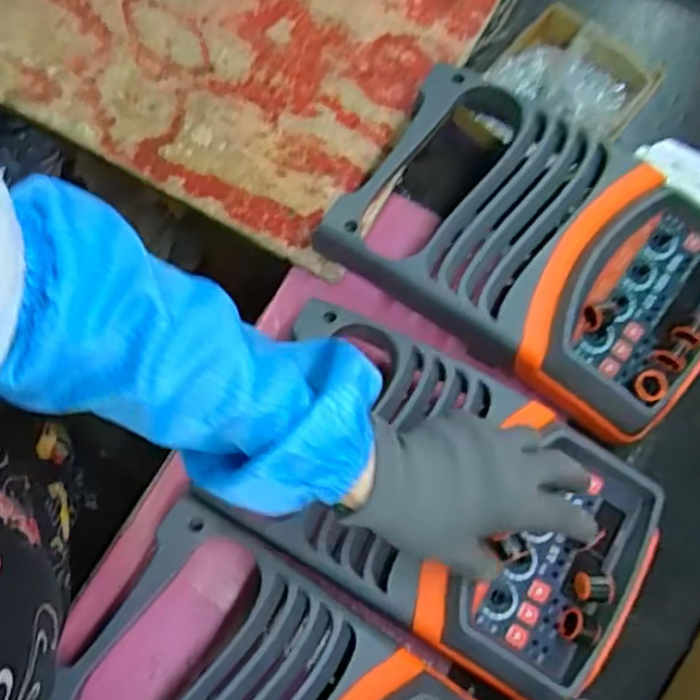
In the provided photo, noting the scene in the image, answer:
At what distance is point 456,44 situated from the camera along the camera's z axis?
2.579 ft

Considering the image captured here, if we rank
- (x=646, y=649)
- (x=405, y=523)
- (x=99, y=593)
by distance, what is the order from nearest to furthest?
(x=405, y=523)
(x=99, y=593)
(x=646, y=649)

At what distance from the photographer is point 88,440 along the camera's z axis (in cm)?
58.6

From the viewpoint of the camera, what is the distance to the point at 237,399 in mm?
344

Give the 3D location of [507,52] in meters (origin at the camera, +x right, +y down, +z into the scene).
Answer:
(0.155, -0.306, 0.766)

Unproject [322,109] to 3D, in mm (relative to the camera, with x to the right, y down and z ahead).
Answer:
(-34, -242, 717)

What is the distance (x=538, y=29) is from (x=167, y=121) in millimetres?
398

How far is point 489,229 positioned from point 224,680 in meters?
0.414

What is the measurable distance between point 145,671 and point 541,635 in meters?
0.298

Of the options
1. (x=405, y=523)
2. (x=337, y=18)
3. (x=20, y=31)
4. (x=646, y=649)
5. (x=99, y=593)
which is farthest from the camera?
(x=337, y=18)

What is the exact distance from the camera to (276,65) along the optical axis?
2.407 feet

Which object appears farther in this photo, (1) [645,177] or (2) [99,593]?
(1) [645,177]

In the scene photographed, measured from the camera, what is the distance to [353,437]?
1.228 feet

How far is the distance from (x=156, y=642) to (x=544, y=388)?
37.9cm

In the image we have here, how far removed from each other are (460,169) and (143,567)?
1.610 feet

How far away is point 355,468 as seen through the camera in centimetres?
38.6

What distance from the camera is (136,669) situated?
510 millimetres

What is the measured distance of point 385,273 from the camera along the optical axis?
2.015ft

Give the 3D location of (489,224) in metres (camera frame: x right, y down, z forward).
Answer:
(0.111, -0.103, 0.609)

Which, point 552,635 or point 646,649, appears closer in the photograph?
point 552,635

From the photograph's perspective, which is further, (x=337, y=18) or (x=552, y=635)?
(x=337, y=18)

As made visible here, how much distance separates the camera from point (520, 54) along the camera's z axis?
30.36 inches

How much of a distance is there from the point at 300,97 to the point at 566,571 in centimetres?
50.8
